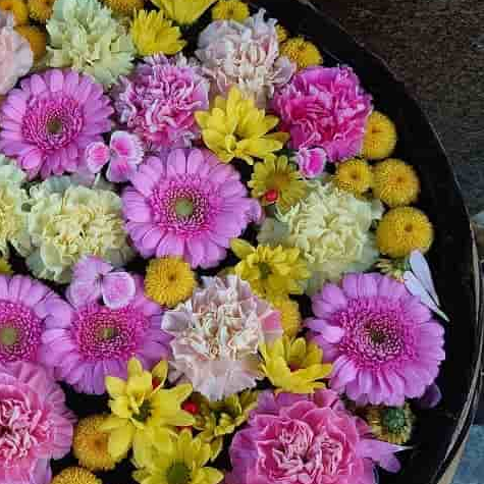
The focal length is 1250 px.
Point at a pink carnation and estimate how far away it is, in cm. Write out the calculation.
Position in the image: (307, 458)
Opposite edges: (231, 447), (398, 468)
Size in pixels = √((398 − 231)² + (468 − 447)²) = 168 px
Real size ≈ 7.9 cm
Distance from the camera = focal length × real size / size in pixels = 1250 × 7.9 / 168 = 58.8 cm
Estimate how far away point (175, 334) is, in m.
0.604
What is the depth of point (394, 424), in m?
0.613
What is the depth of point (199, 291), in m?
0.614
